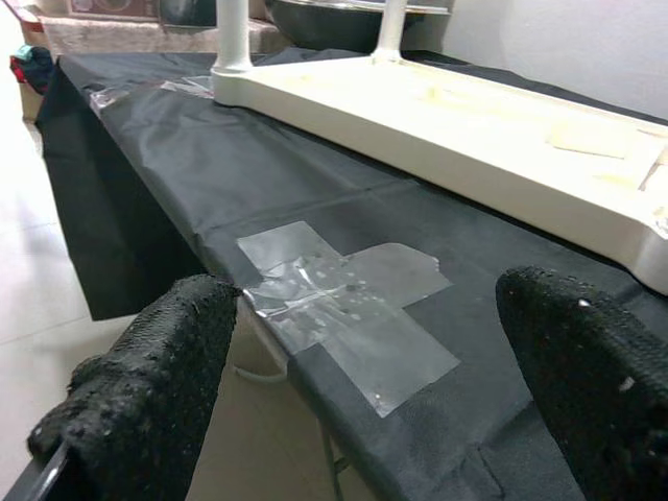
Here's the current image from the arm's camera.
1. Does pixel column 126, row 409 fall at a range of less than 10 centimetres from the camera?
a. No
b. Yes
b
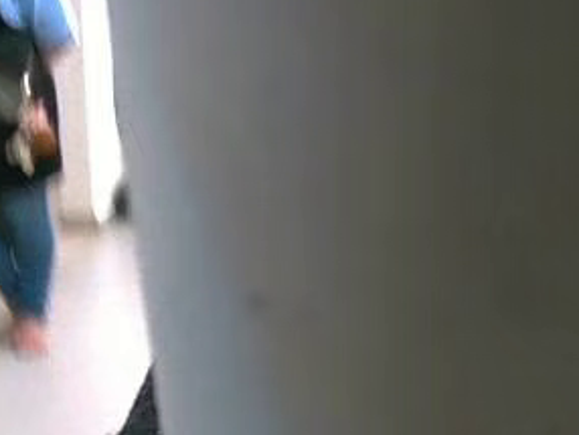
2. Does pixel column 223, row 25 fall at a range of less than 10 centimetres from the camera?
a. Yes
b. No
a
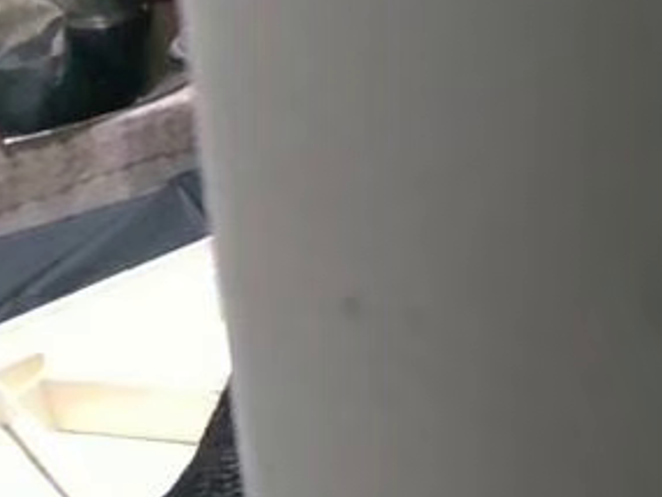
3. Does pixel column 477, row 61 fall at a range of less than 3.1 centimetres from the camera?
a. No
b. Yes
a
